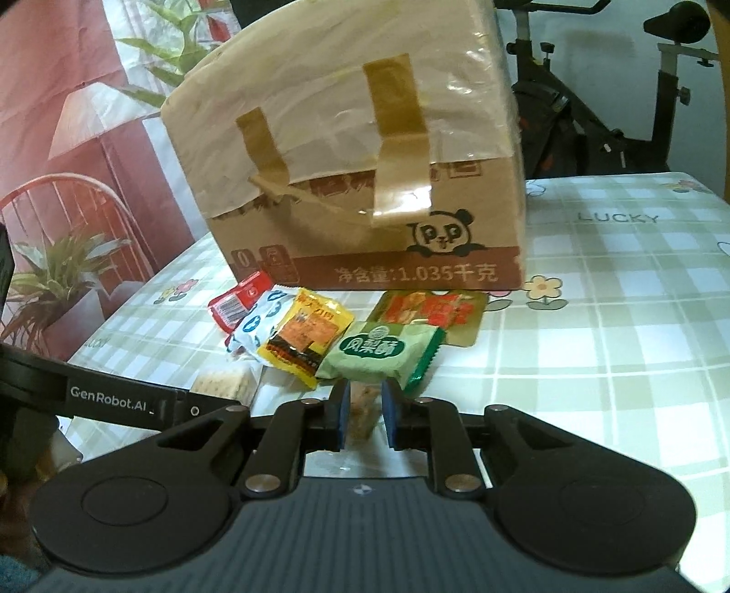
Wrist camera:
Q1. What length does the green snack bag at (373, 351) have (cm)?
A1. 6.1 centimeters

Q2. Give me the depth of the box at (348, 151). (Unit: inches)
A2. 8.0 inches

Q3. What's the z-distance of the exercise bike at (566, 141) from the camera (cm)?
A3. 96.1 centimeters

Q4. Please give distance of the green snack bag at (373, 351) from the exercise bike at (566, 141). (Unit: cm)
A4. 121.7 centimeters

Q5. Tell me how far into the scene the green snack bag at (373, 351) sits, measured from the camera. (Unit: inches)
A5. 7.7 inches

